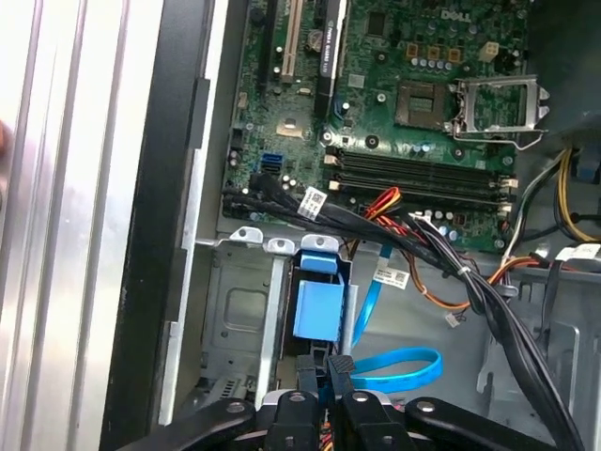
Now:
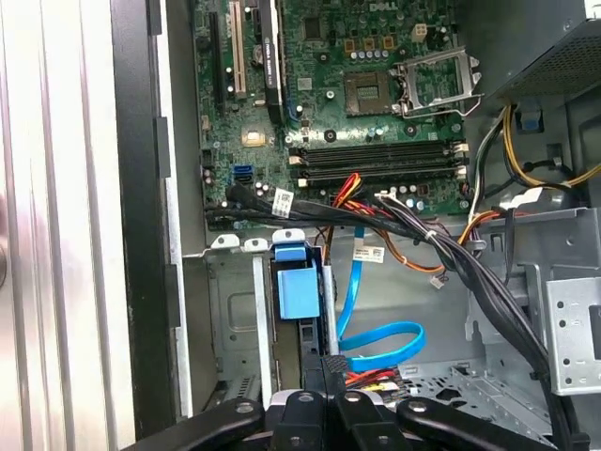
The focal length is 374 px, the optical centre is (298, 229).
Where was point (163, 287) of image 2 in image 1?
[168, 272]
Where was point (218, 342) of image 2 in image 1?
[207, 336]
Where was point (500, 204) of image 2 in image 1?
[537, 251]
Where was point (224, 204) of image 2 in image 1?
[245, 191]
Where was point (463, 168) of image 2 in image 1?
[508, 205]
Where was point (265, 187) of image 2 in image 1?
[292, 182]
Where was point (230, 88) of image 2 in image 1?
[276, 69]
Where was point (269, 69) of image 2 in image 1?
[326, 54]
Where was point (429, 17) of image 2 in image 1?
[502, 37]
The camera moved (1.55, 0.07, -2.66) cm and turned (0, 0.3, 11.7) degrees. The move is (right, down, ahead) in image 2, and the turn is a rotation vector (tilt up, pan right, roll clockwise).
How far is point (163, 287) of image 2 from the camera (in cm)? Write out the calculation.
In image 1: (168, 272)
Lens distortion: small
Without the rotation = (168, 272) rotated by (0, -0.3, -11.7) degrees = (177, 298)
Parallax in x = 177 - 163 = 14 px
Pixels from centre = 177 - 298 = -121 px
Depth = (focal length * move right - pixels from centre * move ahead) / parallax = (374 * 1.55 - (-121) * (-2.66)) / 14 = (579.7 - 321.86) / 14 = 257.84 / 14 = 18.4 cm
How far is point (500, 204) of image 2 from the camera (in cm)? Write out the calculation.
In image 1: (537, 251)
Lens distortion: small
Without the rotation = (537, 251) rotated by (0, -0.3, -11.7) degrees = (534, 202)
Parallax in x = 534 - 500 = 34 px
Pixels from centre = 534 - 298 = 236 px
Depth = (focal length * move right - pixels from centre * move ahead) / parallax = (374 * 1.55 - 236 * (-2.66)) / 34 = (579.7 - (-627.76)) / 34 = 1207.46 / 34 = 35.5 cm
